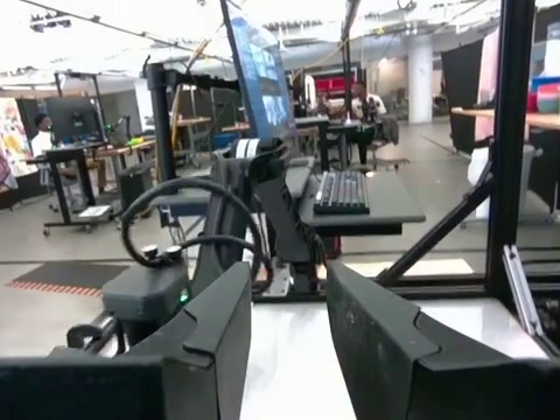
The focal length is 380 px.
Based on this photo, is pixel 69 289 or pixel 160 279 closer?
pixel 160 279

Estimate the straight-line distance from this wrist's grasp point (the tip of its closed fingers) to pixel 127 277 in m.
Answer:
0.235

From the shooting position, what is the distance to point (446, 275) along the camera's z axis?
0.781 metres

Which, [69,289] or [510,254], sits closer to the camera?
[510,254]

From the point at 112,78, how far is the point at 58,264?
305.7cm

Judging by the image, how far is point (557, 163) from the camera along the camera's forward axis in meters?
3.074

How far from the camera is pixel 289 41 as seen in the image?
4996 mm

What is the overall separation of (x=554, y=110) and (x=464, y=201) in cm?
197.8

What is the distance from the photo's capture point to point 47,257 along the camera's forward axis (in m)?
3.448

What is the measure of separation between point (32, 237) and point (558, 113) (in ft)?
15.761

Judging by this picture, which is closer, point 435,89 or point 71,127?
point 71,127

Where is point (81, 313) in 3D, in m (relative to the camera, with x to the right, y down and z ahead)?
(-1.339, 0.694, 2.433)

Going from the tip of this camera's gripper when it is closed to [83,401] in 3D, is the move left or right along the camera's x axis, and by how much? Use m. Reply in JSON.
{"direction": "left", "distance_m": 0.021}

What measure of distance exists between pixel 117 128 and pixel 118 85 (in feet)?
2.849

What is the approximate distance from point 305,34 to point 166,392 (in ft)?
17.909

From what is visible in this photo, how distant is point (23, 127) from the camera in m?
5.372

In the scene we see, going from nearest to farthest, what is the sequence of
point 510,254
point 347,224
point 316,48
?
point 510,254, point 347,224, point 316,48

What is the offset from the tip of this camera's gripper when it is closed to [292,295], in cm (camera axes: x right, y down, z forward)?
(2.0, 15.4, 65.8)

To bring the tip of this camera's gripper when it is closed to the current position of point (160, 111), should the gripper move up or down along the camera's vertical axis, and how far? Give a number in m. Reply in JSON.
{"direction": "up", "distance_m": 0.315}

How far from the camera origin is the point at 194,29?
4.867m

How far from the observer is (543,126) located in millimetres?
2009

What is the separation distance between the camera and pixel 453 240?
3079mm

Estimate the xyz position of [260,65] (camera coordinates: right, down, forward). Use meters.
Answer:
(-0.062, -0.440, 1.156)

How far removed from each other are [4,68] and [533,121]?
6090mm

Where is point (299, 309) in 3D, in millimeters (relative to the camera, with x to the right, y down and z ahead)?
(35, 194, 737)

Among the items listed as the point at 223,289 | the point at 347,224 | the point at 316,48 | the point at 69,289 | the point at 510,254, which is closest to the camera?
the point at 223,289

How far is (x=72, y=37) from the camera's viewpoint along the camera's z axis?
194.24 inches
